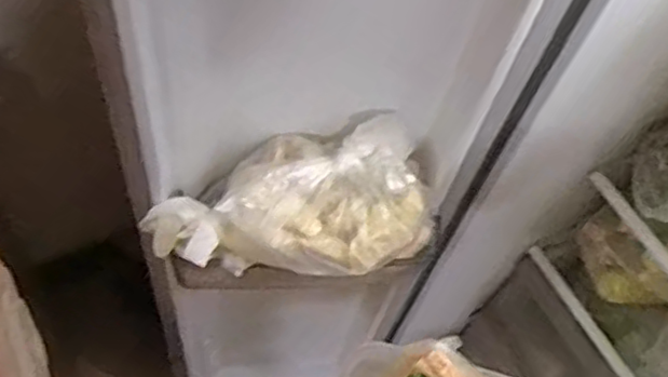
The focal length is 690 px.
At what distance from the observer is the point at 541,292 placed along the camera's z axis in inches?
42.40

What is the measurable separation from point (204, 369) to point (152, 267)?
403mm

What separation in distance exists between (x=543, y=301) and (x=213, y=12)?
74.3 cm

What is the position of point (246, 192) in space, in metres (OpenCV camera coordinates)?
(-0.083, 0.004, 0.648)

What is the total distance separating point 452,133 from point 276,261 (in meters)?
0.208

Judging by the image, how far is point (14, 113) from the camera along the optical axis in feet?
3.328

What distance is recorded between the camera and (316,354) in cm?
135.0

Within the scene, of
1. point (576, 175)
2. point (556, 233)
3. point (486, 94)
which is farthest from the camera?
point (556, 233)

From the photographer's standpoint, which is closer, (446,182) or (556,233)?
(446,182)

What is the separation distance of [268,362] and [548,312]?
1.753 ft

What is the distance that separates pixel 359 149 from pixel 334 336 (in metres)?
0.765

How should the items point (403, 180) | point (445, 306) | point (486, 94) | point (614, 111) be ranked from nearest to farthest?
point (486, 94) < point (403, 180) < point (614, 111) < point (445, 306)

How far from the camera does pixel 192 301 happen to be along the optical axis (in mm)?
1160

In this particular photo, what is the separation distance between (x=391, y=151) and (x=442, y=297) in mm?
536

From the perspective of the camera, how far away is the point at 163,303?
38.38 inches

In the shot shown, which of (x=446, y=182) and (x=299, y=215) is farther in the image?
(x=446, y=182)

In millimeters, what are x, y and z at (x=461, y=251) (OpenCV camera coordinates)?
(187, 93, 1024)

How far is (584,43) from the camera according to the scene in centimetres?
65.0

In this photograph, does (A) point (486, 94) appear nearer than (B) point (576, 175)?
Yes

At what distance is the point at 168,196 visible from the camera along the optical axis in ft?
2.266

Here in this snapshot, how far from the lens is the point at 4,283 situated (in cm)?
65.1

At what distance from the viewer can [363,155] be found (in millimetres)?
664

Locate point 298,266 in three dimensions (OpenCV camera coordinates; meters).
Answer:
(-0.034, 0.074, 0.652)
